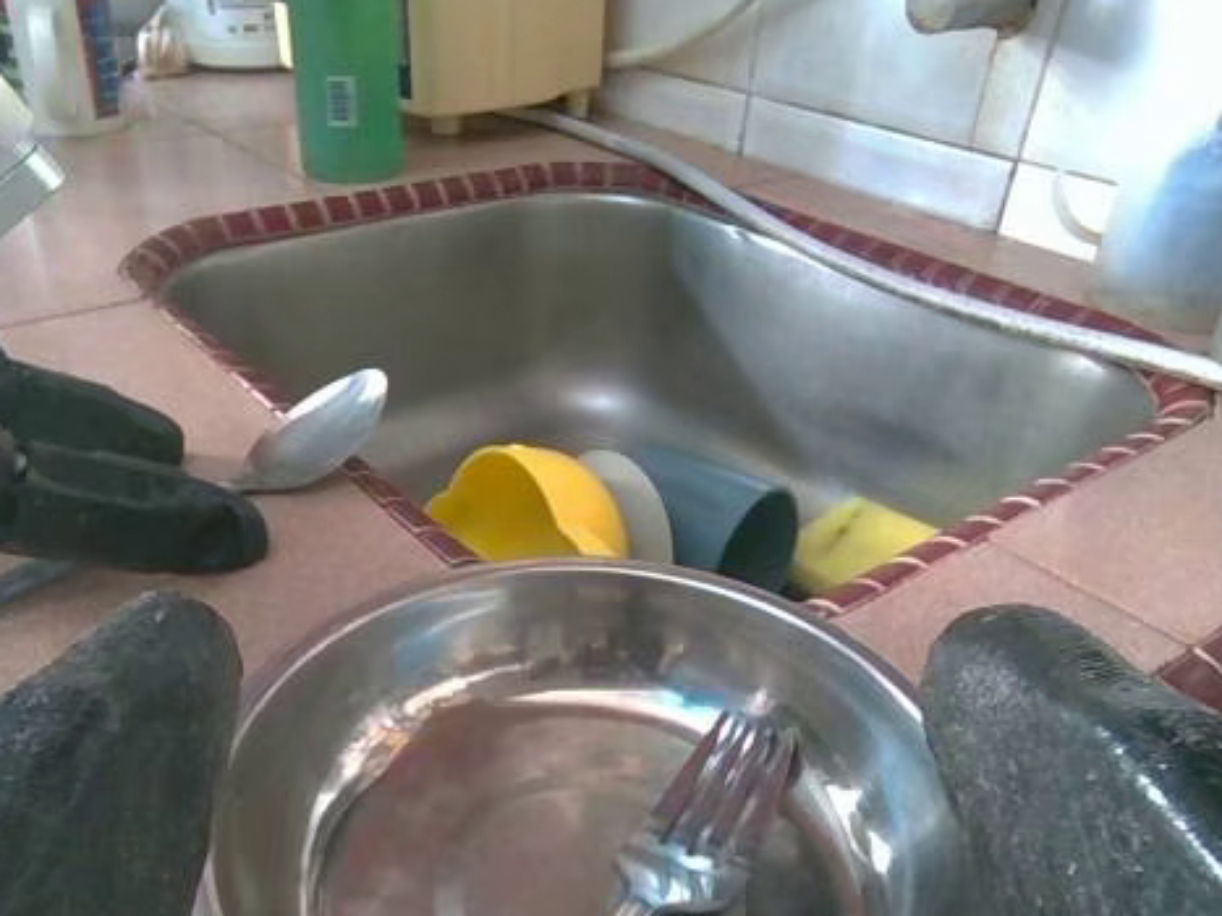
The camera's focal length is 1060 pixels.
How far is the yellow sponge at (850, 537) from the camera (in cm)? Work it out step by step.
Real span ≈ 6.2 cm
Edges: (791, 567), (899, 514)
Apparent span = √((899 − 791)² + (567 − 514)²) = 120 px
Depth = focal length × real span / apparent span = 1060 × 6.2 / 120 = 54.8 cm
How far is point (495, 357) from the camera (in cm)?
66.9
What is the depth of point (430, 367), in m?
0.647
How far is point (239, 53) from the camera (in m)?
0.853
